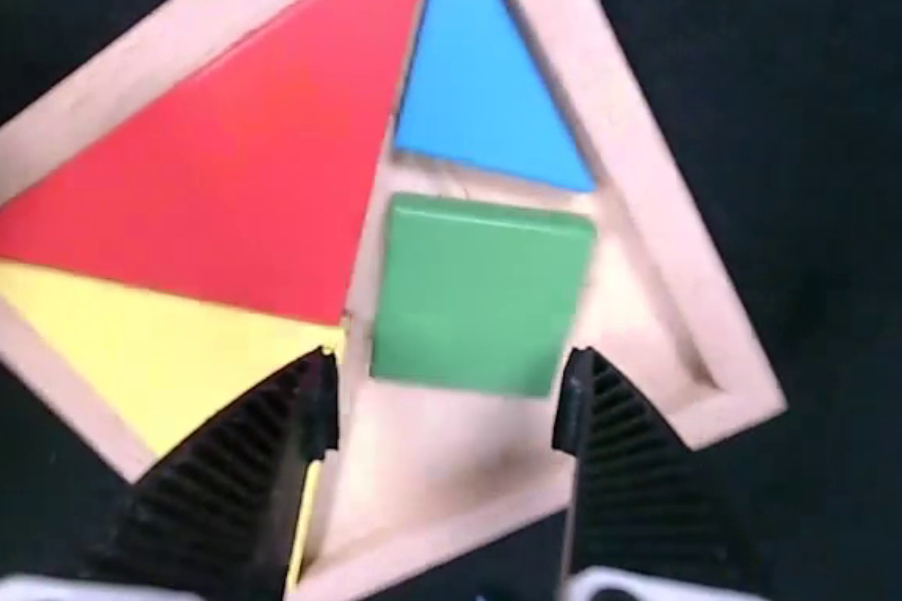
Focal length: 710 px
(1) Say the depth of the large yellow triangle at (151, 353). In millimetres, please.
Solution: 145 mm.
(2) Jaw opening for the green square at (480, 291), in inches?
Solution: About 1.5 in, judging by the image.
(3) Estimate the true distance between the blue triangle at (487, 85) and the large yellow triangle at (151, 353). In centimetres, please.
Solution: roughly 8.4 cm
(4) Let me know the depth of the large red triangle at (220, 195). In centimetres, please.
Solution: The depth is 13.2 cm.
